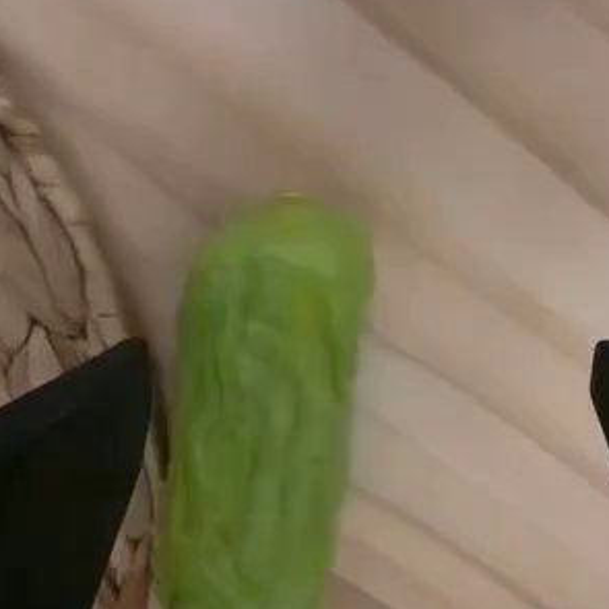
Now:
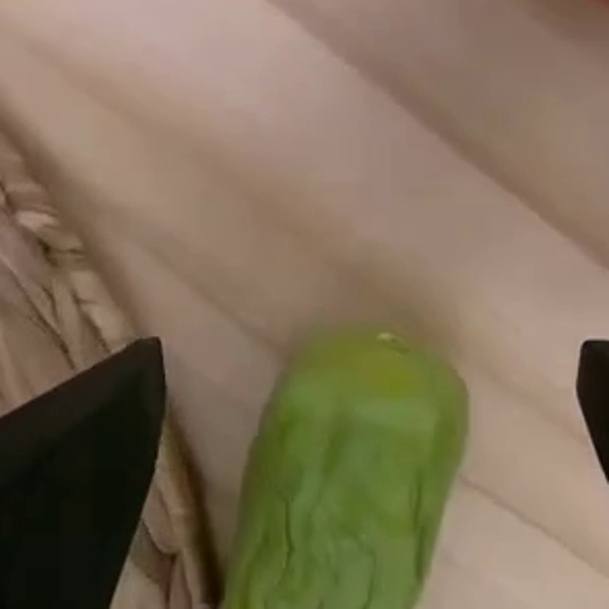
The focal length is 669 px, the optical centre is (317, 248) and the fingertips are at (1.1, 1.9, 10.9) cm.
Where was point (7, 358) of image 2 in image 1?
out of view
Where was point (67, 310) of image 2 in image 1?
[26, 195]
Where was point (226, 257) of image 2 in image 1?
[177, 140]
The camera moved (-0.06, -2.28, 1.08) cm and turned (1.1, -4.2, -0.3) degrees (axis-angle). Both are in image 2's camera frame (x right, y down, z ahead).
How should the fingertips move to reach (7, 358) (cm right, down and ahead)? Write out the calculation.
In image 1: out of view, so can't triangulate
Depth ≈ 14.6 cm
Right of the camera = (x - centre x) * depth / focal length = (7 - 317) * 14.6 / 669 = -6.8 cm
Down from the camera = (y - centre y) * depth / focal length = (358 - 248) * 14.6 / 669 = 2.4 cm
From the fingertips = (right, down, depth) - fingertips = (-6.8, 2.4, 14.6) - (1.1, 1.9, 10.9) = (-7.9, 0.5, 3.7) cm
Would the fingertips close on that exact spot? no
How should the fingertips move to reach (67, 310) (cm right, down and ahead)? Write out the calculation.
In image 1: (26, 195)
Lens distortion: small
With the camera's turn undone = (26, 195) rotated by (-1.1, 4.2, 0.3) degrees = (83, 208)
Parallax in y = 208 - 310 = -102 px
Pixels from centre = 208 - 248 = -40 px
Depth = (focal length * move down - pixels from centre * move ahead) / parallax = (669 * (-2.28) - (-40) * 1.08) / (-102) = (-1525.32 - (-43.2)) / (-102) = -1482.12 / (-102) = 14.5 cm
Right of the camera = (x - centre x) * depth / focal length = (67 - 317) * 14.5 / 669 = -5.4 cm
Down from the camera = (y - centre y) * depth / focal length = (310 - 248) * 14.5 / 669 = 1.3 cm
From the fingertips = (right, down, depth) - fingertips = (-5.4, 1.3, 14.5) - (1.1, 1.9, 10.9) = (-6.5, -0.6, 3.6) cm
Would the fingertips close on that exact spot? no
